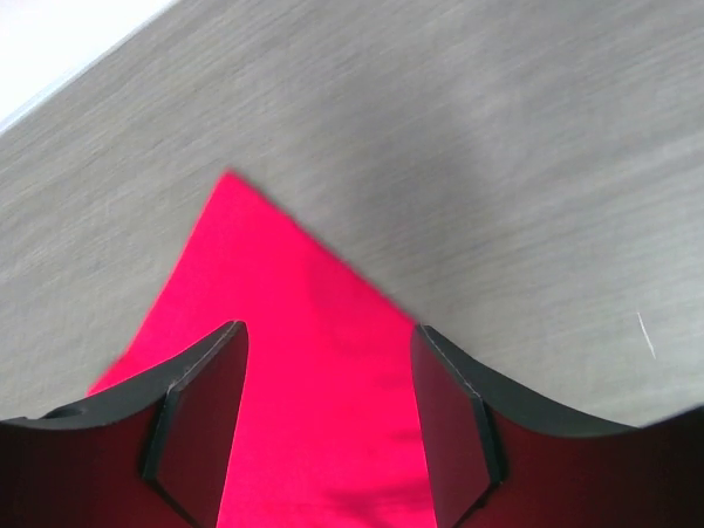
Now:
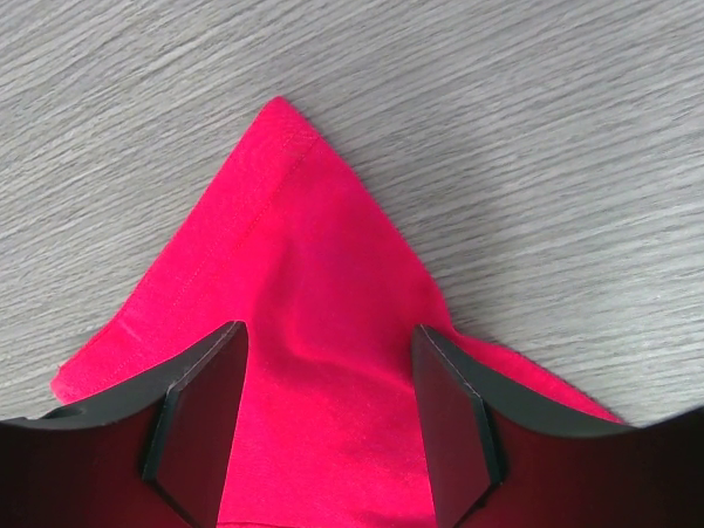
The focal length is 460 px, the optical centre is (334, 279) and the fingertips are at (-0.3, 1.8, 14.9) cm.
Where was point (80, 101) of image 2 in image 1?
[99, 184]
